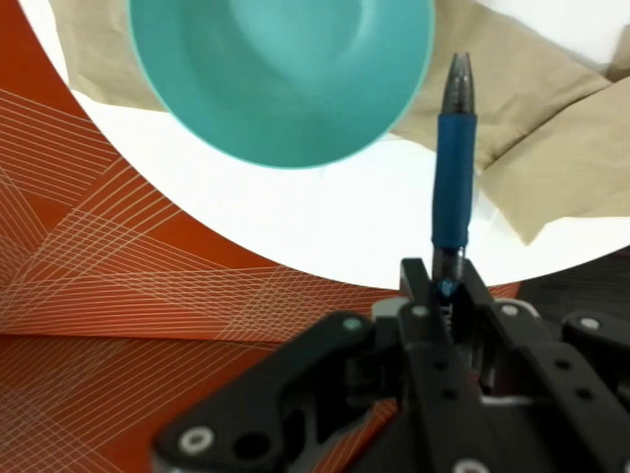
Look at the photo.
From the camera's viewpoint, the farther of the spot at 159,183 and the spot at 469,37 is the spot at 159,183.
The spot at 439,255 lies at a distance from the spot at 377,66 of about 21.8 centimetres.
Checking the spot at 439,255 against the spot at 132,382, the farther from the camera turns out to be the spot at 132,382.
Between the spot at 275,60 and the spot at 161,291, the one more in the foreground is the spot at 275,60.
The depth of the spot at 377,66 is 32.8 centimetres.
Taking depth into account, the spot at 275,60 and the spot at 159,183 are 15.7 centimetres apart.
